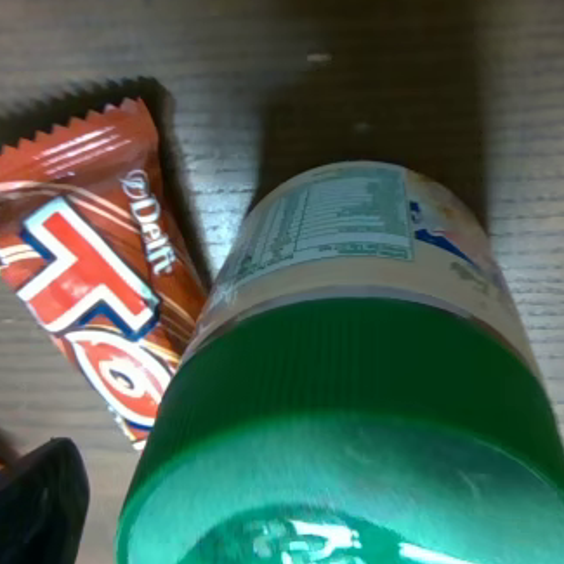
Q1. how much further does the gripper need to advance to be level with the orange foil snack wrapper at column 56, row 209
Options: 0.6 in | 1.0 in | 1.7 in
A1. 1.7 in

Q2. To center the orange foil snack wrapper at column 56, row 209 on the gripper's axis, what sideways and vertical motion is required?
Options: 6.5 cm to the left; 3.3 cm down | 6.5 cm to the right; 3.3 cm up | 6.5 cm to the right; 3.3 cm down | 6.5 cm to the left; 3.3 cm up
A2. 6.5 cm to the left; 3.3 cm up

